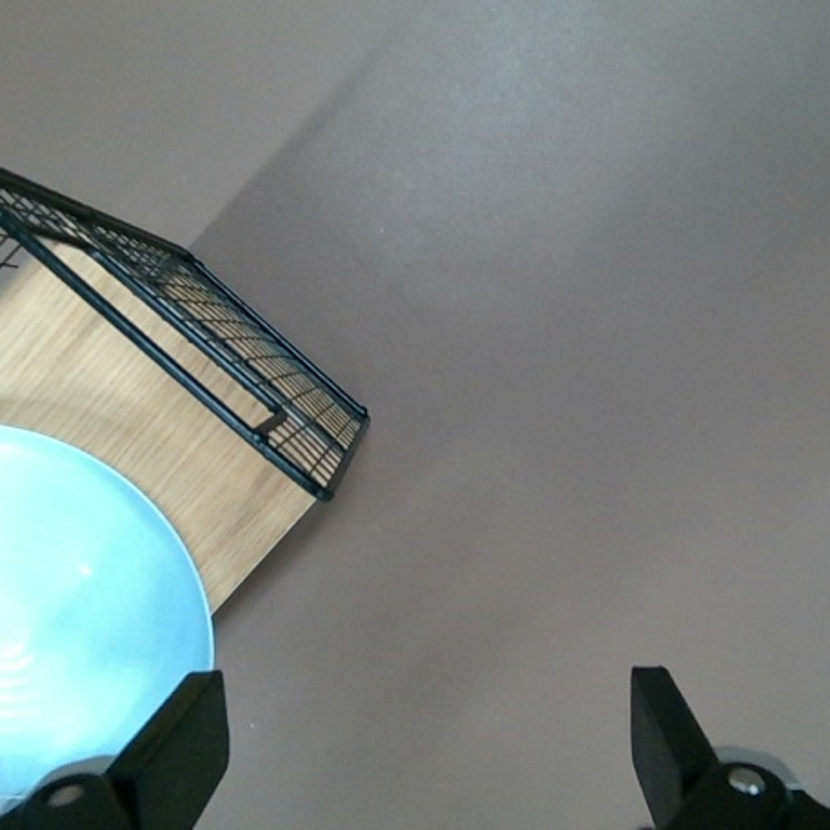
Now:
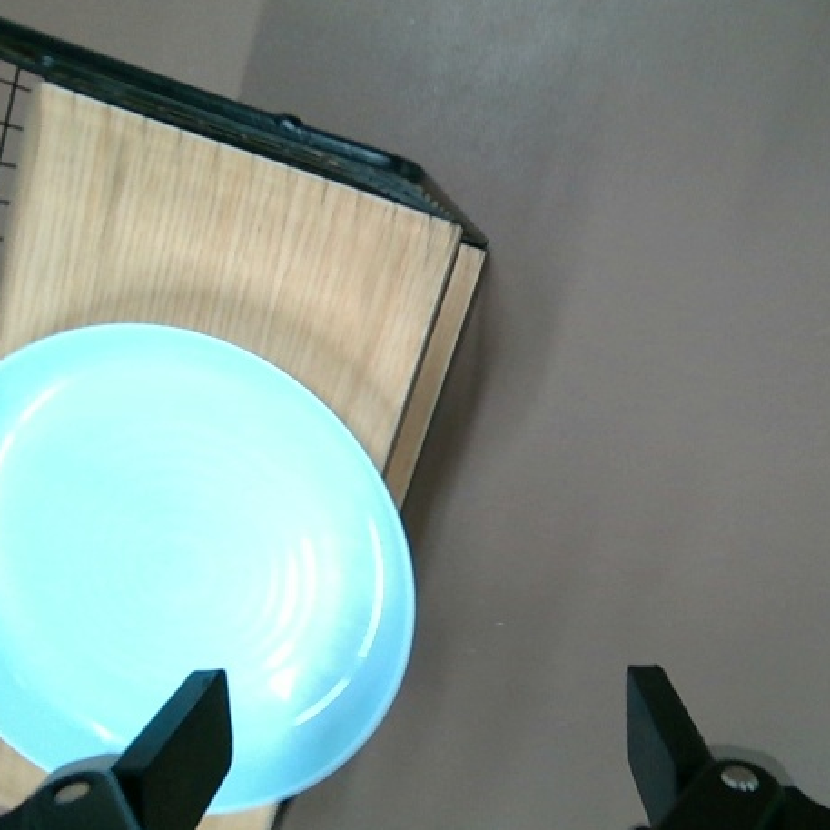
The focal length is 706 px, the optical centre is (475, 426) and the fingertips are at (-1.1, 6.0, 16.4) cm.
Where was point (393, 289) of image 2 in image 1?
[277, 490]
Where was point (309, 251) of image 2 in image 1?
[226, 436]
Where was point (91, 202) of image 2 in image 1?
[67, 323]
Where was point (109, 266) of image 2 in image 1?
[59, 376]
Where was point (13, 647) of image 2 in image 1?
out of view
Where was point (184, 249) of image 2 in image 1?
[128, 390]
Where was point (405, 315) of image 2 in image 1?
[280, 509]
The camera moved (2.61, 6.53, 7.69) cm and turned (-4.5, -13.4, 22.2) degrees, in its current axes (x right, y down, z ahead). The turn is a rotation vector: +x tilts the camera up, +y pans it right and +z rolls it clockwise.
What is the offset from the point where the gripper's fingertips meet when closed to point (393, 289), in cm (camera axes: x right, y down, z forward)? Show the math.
Same point in image 1: (277, 490)
Lens distortion: small
Corrected for the turn = (277, 490) rotated by (4.5, 13.4, -22.2) degrees = (470, 471)
Disparity in y = 471 - 289 = 182 px
Pixels from centre = 471 - 426 = 45 px
Depth = (focal length * move down - pixels from centre * move ahead) / disparity = (706 * 6.53 - 45 * 7.69) / 182 = (4610.18 - 346.05) / 182 = 4264.13 / 182 = 23.4 cm
Right of the camera = (x - centre x) * depth / focal length = (393 - 475) * 23.4 / 706 = -2.7 cm
Down from the camera = (y - centre y) * depth / focal length = (289 - 426) * 23.4 / 706 = -4.5 cm
From the fingertips = (right, down, depth) - fingertips = (-2.7, -4.5, 23.4) - (-1.1, 6.0, 16.4) = (-1.6, -10.5, 7.0) cm
Between the fingers? no
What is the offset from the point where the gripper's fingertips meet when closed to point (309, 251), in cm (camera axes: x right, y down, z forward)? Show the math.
Same point in image 1: (226, 436)
Lens distortion: small
Corrected for the turn = (226, 436) rotated by (4.5, 13.4, -22.2) degrees = (407, 440)
Disparity in y = 440 - 251 = 189 px
Pixels from centre = 440 - 426 = 14 px
Depth = (focal length * move down - pixels from centre * move ahead) / disparity = (706 * 6.53 - 14 * 7.69) / 189 = (4610.18 - 107.66) / 189 = 4502.52 / 189 = 23.8 cm
Right of the camera = (x - centre x) * depth / focal length = (309 - 475) * 23.8 / 706 = -5.6 cm
Down from the camera = (y - centre y) * depth / focal length = (251 - 426) * 23.8 / 706 = -5.9 cm
From the fingertips = (right, down, depth) - fingertips = (-5.6, -5.9, 23.8) - (-1.1, 6.0, 16.4) = (-4.5, -11.9, 7.4) cm
Between the fingers? no
